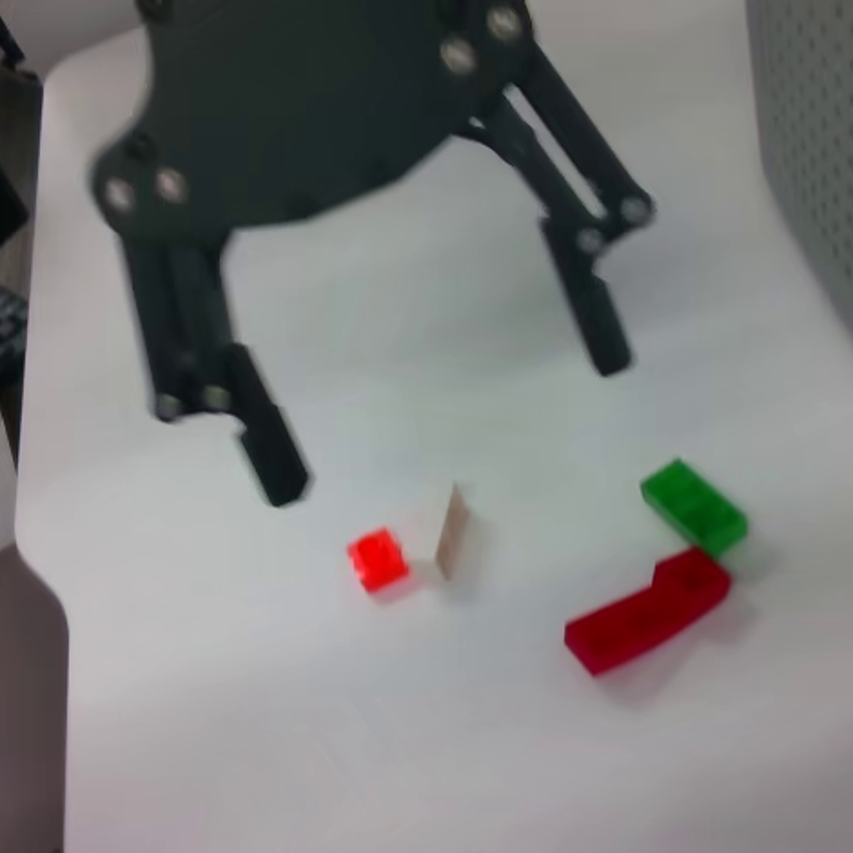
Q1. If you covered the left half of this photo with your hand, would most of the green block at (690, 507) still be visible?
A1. Yes.

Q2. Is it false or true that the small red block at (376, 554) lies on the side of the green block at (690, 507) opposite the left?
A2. False.

